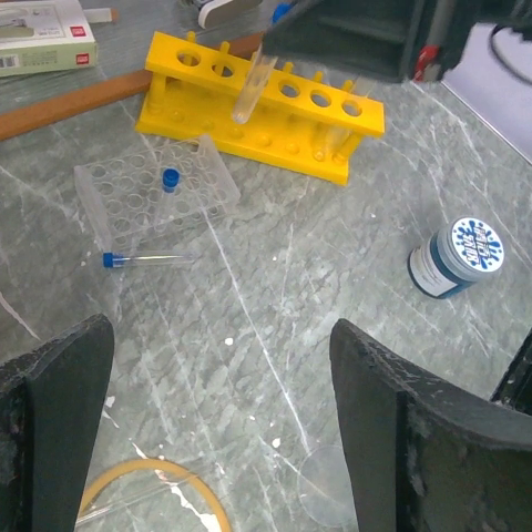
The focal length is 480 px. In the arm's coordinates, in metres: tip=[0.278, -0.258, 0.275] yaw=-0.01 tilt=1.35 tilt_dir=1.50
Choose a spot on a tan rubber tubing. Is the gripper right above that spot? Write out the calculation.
Tan rubber tubing: pixel (142, 464)
Where the gripper would land: (145, 432)
Error right in the picture ≈ -0.001 m
Error up in the picture ≈ -0.025 m
Picture right, in the arm's axes = (cos(yaw), sin(yaw)) = (cos(-0.01), sin(-0.01)) = (1.000, -0.010)
Picture up, in the arm's axes = (-sin(yaw), cos(yaw)) = (0.010, 1.000)
Move = error right × picture right + error up × picture up = -0.001 × (1.000, -0.010) + (-0.025) × (0.010, 1.000) = (-0.001, -0.025) m
New position = tip + move = (0.278, -0.258) + (-0.001, -0.025) = (0.277, -0.283) m
Length of the move = √((-0.001)² + (-0.025)²) = 0.025 m
Lined up (within 0.02 m)? 0.025 ≥ 0.02, so no
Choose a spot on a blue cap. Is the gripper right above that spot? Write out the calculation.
Blue cap: pixel (171, 174)
Where the gripper would land: (145, 432)
Error right in the picture ≈ -0.006 m (measured in the arm's xy plane; from this camera angle, the point appears right of the landing spot)
Error up in the picture ≈ 0.183 m
Picture right, in the arm's axes = (cos(yaw), sin(yaw)) = (cos(-0.01), sin(-0.01)) = (1.000, -0.010)
Picture up, in the arm's axes = (-sin(yaw), cos(yaw)) = (0.010, 1.000)
Move = error right × picture right + error up × picture up = -0.006 × (1.000, -0.010) + 0.183 × (0.010, 1.000) = (-0.004, 0.183) m
New position = tip + move = (0.278, -0.258) + (-0.004, 0.183) = (0.274, -0.075) m
Length of the move = √((-0.004)² + 0.183²) = 0.183 m
Lined up (within 0.02 m)? 0.183 ≥ 0.02, so no
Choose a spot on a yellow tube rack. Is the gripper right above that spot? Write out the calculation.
Yellow tube rack: pixel (194, 111)
Where the gripper would land: (145, 432)
Error right in the picture ≈ 0.017 m
Error up in the picture ≈ 0.318 m
Picture right, in the arm's axes = (cos(yaw), sin(yaw)) = (cos(-0.01), sin(-0.01)) = (1.000, -0.010)
Picture up, in the arm's axes = (-sin(yaw), cos(yaw)) = (0.010, 1.000)
Move = error right × picture right + error up × picture up = 0.017 × (1.000, -0.010) + 0.318 × (0.010, 1.000) = (0.020, 0.318) m
New position = tip + move = (0.278, -0.258) + (0.020, 0.318) = (0.298, 0.060) m
Length of the move = √(0.020² + 0.318²) = 0.319 m
Lined up (within 0.02 m)? 0.319 ≥ 0.02, so no
